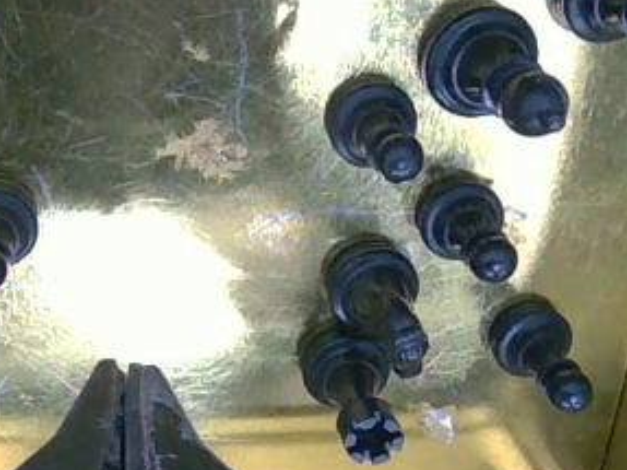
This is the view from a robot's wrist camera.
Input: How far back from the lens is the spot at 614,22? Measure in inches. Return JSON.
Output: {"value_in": 6.6}
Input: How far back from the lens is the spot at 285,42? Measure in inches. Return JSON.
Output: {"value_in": 6.7}
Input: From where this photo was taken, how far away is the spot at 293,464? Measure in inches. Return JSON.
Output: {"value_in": 8.3}
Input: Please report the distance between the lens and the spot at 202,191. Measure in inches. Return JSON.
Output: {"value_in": 7.0}
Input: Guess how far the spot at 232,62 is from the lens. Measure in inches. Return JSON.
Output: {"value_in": 6.6}
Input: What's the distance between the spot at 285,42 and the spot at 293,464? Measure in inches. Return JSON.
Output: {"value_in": 3.7}
